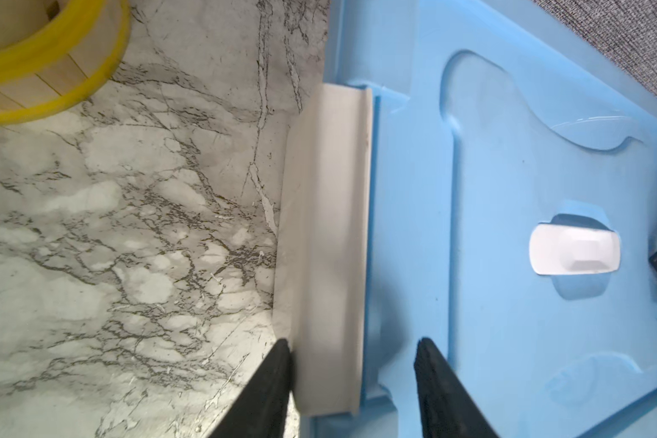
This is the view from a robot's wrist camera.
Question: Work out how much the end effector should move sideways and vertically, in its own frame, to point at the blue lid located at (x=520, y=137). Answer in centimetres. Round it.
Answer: right by 8 cm; up by 5 cm

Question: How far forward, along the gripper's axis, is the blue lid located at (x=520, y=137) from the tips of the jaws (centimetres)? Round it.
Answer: roughly 7 cm

